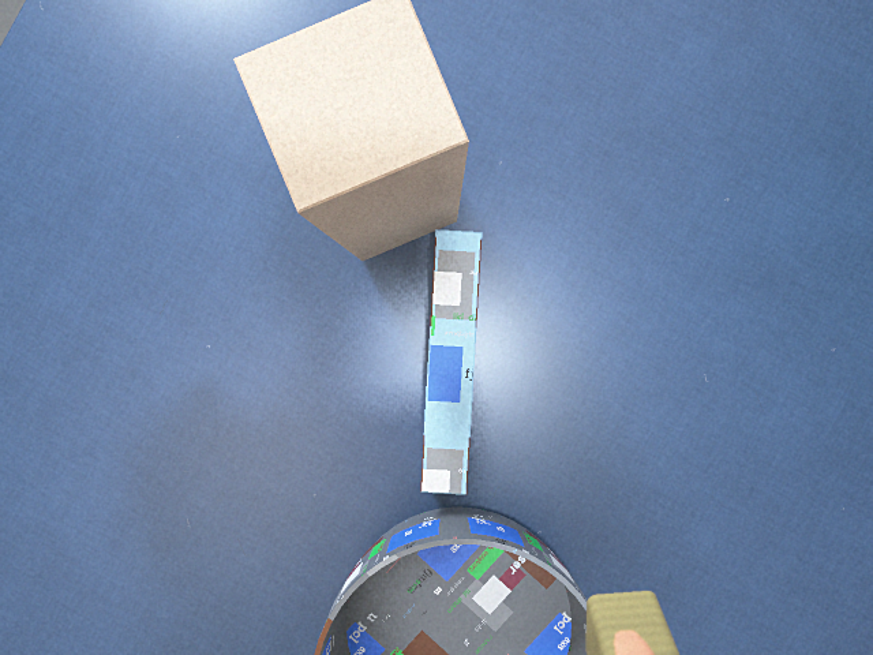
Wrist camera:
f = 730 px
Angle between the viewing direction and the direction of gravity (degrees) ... 1 deg
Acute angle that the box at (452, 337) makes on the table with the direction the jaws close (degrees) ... 82 deg
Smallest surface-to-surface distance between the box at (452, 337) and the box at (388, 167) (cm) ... 0.5 centimeters
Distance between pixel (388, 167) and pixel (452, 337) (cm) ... 16.4 centimeters
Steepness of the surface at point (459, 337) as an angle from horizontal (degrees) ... 0 deg
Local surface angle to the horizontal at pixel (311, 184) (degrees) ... 0 deg
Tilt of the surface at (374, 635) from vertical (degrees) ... 90 deg
